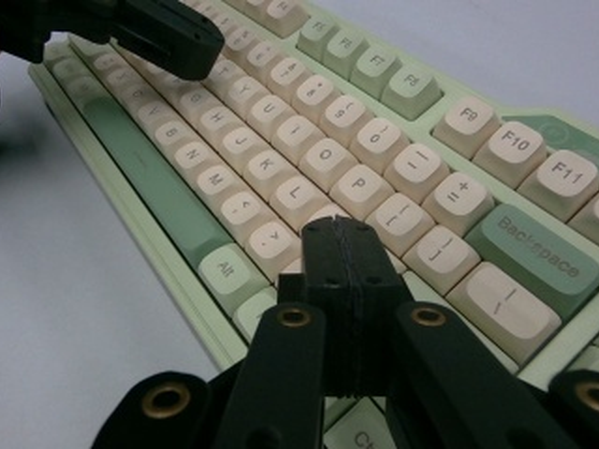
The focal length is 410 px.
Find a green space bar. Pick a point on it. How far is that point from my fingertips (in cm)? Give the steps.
Where the fingertips would meet: at (330, 247), depth ~ 11.2 cm
Green space bar: at (195, 232), depth ~ 15.2 cm
Forward = object depth - fingertip depth = 15.2 - 11.2 = 4.0 cm
Right of the fingertips ~ -4.7 cm
Down from the fingertips ~ -0.3 cm
Distance = sqrt(forward**2 + right**2 + down**2) = sqrt(4.0**2 + (-4.7)**2 + (-0.3)**2) = 6.2 cm
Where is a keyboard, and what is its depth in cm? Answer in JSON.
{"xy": [532, 219], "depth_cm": 12.5}
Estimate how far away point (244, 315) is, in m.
0.131
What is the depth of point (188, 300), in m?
0.145
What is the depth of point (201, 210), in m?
0.159
